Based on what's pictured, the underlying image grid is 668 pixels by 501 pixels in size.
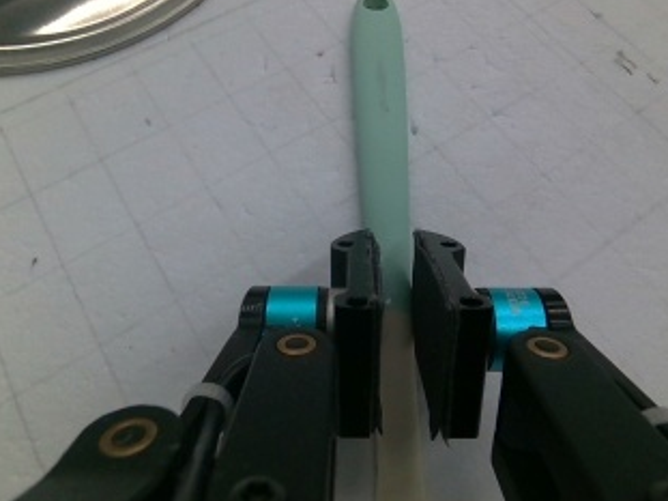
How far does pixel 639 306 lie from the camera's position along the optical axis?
0.370ft

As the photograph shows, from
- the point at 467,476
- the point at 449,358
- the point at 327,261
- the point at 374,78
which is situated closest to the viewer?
the point at 449,358

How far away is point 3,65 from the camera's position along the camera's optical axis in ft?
0.466

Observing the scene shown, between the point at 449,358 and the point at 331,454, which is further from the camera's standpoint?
the point at 449,358

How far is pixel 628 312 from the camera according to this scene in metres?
0.112

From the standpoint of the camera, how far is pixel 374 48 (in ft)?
0.477

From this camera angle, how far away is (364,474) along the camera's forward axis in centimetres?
9.0

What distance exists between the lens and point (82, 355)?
0.110 metres

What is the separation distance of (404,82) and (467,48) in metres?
0.026

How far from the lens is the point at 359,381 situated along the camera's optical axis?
7.4cm

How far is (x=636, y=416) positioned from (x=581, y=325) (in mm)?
63

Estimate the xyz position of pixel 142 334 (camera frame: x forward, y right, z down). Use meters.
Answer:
(0.112, -0.045, 0.020)

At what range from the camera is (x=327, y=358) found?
2.52 inches

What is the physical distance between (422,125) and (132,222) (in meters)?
0.085

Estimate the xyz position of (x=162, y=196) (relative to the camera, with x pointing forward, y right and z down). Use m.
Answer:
(0.127, -0.046, -0.014)

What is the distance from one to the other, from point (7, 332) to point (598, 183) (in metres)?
0.157

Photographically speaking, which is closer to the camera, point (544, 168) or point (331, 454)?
point (331, 454)
